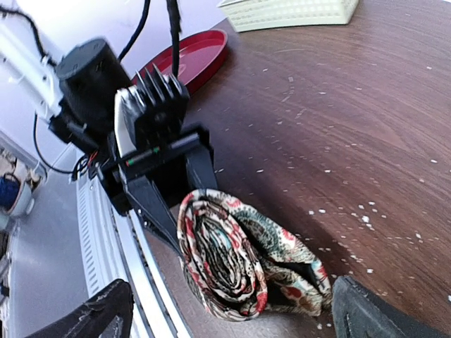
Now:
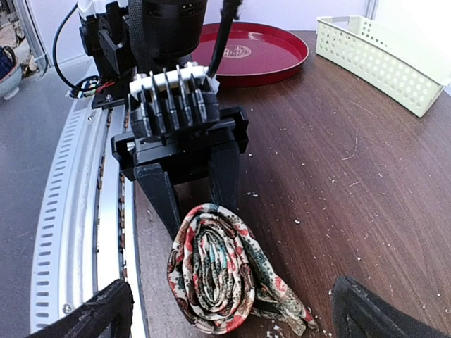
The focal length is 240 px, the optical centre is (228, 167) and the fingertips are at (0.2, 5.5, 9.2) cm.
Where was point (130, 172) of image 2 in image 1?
[123, 196]
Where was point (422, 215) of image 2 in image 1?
[379, 101]
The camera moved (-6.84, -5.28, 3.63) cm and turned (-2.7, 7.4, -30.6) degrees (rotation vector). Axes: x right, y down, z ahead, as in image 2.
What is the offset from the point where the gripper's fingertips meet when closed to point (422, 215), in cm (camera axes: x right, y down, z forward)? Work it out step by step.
Same point in image 1: (379, 101)
Lens distortion: too large to triangulate
Depth ~ 21.6 cm
Right of the camera ~ 22.9 cm
Down from the camera ~ 5.7 cm
Offset = (right, down, depth) - fingertips = (22.9, 5.7, 21.6) - (0.2, 5.5, 9.2) = (22.7, 0.2, 12.4) cm
Between the fingers? no
